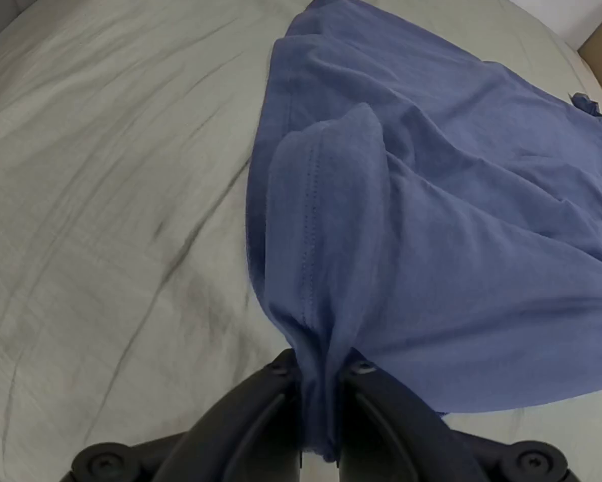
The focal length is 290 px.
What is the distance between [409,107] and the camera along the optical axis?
17.3cm

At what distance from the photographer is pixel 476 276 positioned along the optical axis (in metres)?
0.15

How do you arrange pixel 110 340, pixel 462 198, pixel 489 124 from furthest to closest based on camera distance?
pixel 489 124, pixel 462 198, pixel 110 340

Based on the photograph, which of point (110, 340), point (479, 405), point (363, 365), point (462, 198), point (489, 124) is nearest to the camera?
point (363, 365)

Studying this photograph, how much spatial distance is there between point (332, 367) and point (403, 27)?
0.32 meters

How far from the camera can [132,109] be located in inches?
6.12

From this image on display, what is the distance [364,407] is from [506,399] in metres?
0.14

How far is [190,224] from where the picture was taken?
0.14 m

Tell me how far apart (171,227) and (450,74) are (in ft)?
0.89

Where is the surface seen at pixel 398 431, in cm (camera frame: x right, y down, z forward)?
(2.3, 4.6, 5.6)

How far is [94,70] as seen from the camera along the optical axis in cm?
16.5

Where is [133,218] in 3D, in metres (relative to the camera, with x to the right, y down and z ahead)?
(-0.086, -0.011, 0.132)

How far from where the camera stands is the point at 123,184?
138 millimetres

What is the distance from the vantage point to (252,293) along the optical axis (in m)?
0.13

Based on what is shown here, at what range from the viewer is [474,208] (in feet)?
0.53

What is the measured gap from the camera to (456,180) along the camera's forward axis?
0.564 feet

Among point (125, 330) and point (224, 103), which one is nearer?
point (125, 330)

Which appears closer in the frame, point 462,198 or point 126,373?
point 126,373

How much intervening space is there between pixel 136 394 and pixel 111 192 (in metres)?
0.10

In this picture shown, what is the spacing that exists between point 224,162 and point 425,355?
15.4 cm

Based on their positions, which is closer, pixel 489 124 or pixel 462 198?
pixel 462 198

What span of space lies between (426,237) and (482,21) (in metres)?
0.48

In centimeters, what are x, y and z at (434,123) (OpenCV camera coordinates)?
(9.2, -8.1, 17.4)
